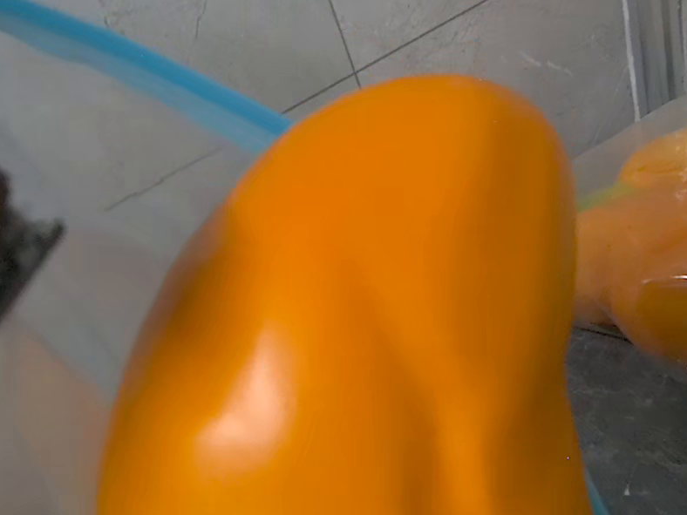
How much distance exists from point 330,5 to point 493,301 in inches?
16.71

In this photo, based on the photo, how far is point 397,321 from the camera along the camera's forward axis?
0.209ft

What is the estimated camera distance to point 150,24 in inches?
16.24

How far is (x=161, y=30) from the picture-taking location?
41.6 cm

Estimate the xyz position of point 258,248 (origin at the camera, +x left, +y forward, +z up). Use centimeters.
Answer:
(1.0, 6.8, 0.1)

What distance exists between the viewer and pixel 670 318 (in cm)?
27.7

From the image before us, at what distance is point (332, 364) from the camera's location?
0.06 meters

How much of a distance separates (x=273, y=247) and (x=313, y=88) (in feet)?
1.36

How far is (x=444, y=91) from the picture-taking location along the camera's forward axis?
0.07 m

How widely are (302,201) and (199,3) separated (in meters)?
0.39

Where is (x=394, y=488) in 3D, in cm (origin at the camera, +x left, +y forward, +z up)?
(-0.5, 5.9, -2.2)

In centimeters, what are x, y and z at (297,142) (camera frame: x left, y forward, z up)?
(0.6, 7.5, 1.3)

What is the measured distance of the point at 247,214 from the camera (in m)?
0.07

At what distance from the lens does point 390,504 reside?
0.193ft

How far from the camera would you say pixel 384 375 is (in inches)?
2.44
